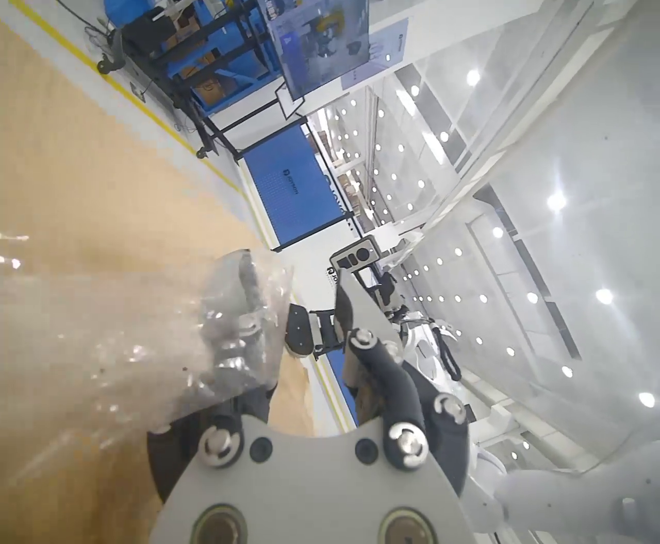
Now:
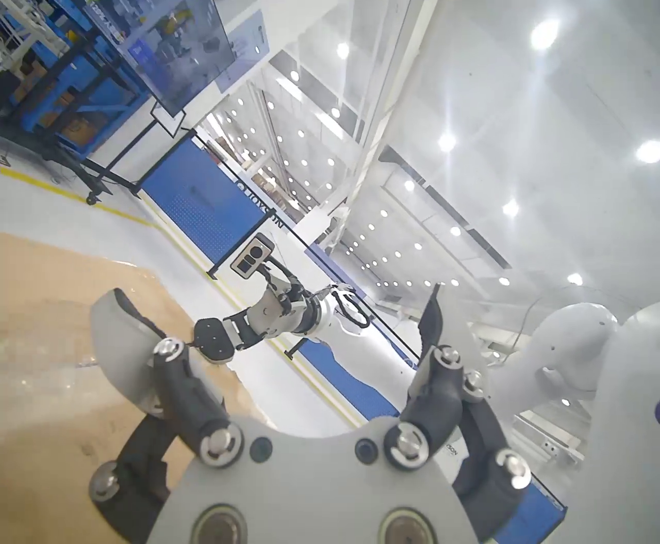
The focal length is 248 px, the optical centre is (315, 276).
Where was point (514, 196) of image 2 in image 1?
[610, 284]
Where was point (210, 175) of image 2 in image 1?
[304, 163]
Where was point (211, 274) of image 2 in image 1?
[274, 253]
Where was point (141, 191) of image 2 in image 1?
[242, 160]
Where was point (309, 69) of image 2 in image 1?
[431, 87]
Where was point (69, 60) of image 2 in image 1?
[223, 23]
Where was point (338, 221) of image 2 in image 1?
[407, 244]
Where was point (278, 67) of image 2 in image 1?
[401, 79]
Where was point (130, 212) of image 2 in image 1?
[227, 175]
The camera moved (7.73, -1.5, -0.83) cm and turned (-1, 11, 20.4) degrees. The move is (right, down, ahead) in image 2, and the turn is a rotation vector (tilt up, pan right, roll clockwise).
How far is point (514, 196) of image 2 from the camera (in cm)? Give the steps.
In image 1: (610, 284)
Lens distortion: too large to triangulate
Depth ≈ 394.1 cm
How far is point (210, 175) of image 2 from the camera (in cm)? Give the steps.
In image 1: (304, 163)
Lens distortion: small
Without the rotation = (304, 163) rotated by (1, -11, -20.4) degrees = (214, 173)
Disparity in x = 214 − 210 = 4 px, too small to triangulate
Depth ≈ 310.7 cm
